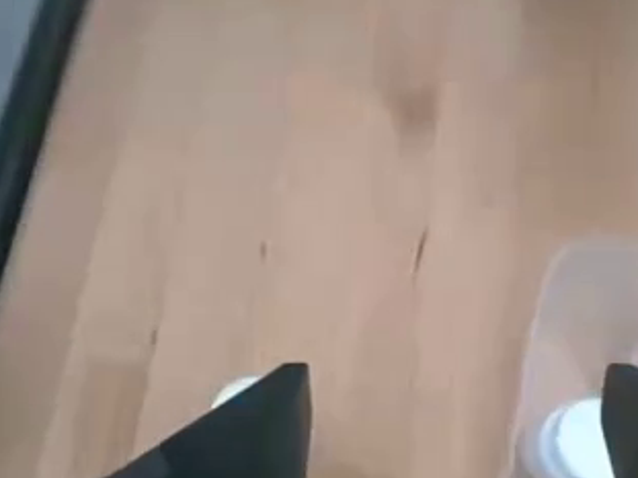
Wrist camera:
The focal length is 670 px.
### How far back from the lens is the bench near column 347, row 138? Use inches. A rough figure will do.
16 inches.

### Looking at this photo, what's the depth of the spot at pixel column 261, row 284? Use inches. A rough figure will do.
15 inches.

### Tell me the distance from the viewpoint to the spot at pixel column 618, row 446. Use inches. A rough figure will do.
4 inches.

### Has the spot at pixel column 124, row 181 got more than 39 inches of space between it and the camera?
No.

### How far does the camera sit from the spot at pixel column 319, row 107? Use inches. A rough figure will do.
16 inches.

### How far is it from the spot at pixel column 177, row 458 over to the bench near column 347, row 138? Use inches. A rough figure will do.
14 inches.

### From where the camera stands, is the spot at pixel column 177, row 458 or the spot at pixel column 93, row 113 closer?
The spot at pixel column 177, row 458.

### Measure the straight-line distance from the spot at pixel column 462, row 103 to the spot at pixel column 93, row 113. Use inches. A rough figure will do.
9 inches.

